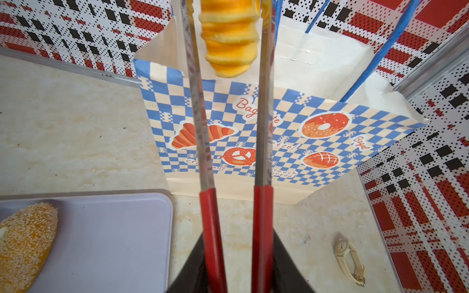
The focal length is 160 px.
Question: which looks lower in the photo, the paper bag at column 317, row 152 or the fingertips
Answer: the fingertips

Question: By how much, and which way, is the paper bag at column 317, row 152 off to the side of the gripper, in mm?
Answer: 105 right

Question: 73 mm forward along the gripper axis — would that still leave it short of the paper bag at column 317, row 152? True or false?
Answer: true

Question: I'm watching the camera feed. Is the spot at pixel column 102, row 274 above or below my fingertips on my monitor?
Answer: below

